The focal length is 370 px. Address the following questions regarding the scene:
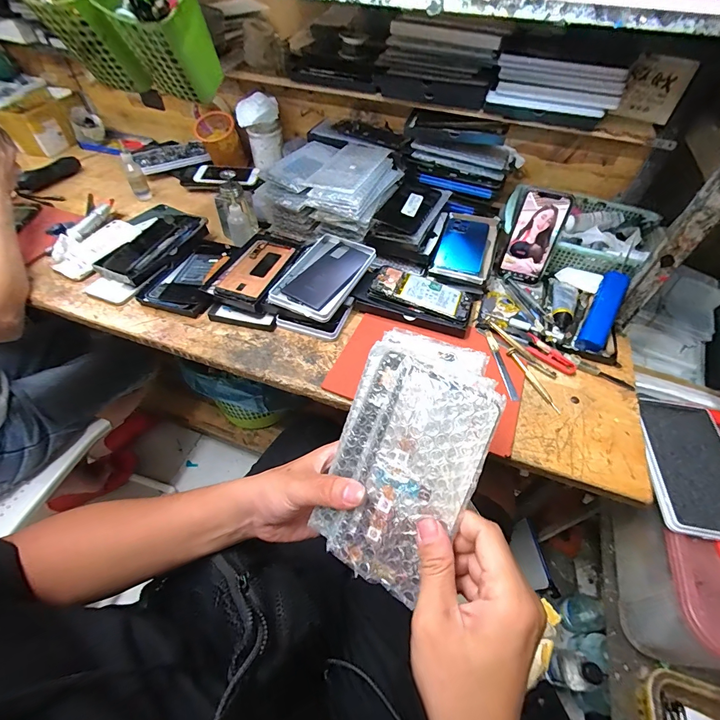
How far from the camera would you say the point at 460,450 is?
0.258 metres

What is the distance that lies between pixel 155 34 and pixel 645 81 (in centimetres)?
66.8

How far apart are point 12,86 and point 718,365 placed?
5.220 ft

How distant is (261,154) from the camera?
2.577 feet

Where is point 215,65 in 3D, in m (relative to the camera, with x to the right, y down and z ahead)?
(-0.181, -0.368, 0.458)

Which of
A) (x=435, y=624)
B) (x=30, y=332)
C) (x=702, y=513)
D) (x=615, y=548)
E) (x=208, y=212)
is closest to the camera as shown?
(x=435, y=624)

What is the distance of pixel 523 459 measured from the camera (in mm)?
446

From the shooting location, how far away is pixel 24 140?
2.695 ft

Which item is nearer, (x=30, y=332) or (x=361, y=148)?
(x=361, y=148)

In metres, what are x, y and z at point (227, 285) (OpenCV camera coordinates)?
(-0.207, -0.117, 0.569)

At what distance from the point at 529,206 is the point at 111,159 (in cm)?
90.3

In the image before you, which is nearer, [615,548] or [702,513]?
[702,513]

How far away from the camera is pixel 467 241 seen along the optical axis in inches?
25.76

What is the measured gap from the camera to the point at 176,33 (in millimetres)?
389

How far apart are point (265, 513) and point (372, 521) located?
3.78 inches

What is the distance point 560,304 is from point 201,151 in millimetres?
827

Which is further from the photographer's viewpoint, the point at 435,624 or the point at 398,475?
the point at 398,475

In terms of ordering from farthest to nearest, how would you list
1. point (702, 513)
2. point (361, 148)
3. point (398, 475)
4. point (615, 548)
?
point (361, 148)
point (615, 548)
point (702, 513)
point (398, 475)

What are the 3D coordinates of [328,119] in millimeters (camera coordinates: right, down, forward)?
(-63, -488, 740)

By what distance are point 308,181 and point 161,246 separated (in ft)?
0.893

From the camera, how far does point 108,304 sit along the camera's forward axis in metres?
0.570

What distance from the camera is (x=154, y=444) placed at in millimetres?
1123

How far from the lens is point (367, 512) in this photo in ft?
0.925
